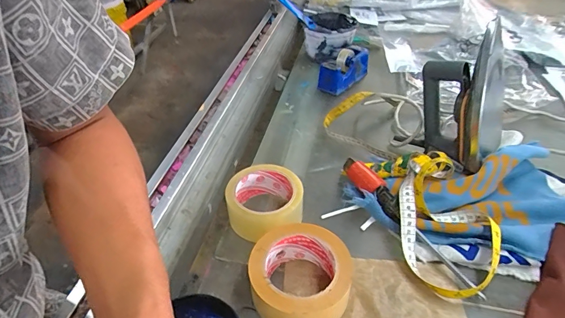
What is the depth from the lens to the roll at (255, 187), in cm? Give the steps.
Edge pixels: (224, 198), (303, 198)
True size across the line of sight ≈ 10.7 cm
Size in pixels = 303 - 224 = 79 px
Focal length ≈ 370 px
Distance from the camera = focal length · true size / size in pixels = 370 · 10.7 / 79 = 50.1 cm
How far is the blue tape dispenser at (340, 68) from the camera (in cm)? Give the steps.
Edge pixels: (317, 88), (368, 52)
True size across the line of sight ≈ 13.4 cm
Size in pixels = √((368 - 317)² + (88 - 52)²) = 62 px
Distance from the camera = focal length · true size / size in pixels = 370 · 13.4 / 62 = 80.0 cm
